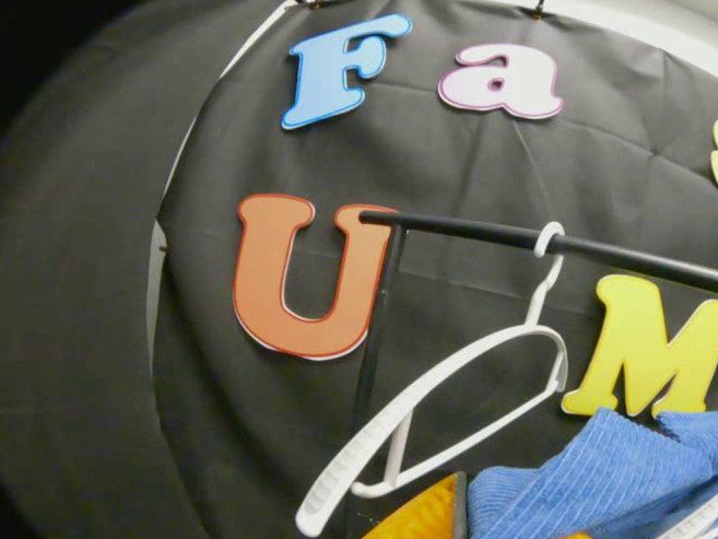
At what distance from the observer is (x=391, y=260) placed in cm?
33.3

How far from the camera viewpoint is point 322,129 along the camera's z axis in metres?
0.60

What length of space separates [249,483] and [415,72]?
3.322 feet

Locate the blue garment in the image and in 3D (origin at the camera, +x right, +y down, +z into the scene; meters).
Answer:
(589,481), at (0.068, 0.076, 0.073)

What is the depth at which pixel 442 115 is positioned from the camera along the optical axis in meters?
0.55

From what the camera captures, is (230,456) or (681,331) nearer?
(681,331)

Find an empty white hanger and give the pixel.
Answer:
(436,406)

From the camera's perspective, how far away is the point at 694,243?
0.41 meters

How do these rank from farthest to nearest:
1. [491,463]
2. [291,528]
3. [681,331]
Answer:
[291,528]
[491,463]
[681,331]

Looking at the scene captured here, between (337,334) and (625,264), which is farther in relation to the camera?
(337,334)

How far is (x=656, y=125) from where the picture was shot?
441 mm

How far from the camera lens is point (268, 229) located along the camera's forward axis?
0.61 m

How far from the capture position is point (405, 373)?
55.6 centimetres

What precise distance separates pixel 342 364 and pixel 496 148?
0.49m

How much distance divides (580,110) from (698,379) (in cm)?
62.1

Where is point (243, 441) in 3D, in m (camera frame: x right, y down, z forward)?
(-0.275, 0.379, 0.633)

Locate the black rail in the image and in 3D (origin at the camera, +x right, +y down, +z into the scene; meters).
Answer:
(655, 271), at (0.161, -0.006, 0.143)

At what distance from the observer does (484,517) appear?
0.07 metres

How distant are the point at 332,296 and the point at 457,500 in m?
0.51

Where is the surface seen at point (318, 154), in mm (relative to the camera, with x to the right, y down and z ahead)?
(-86, -232, 603)
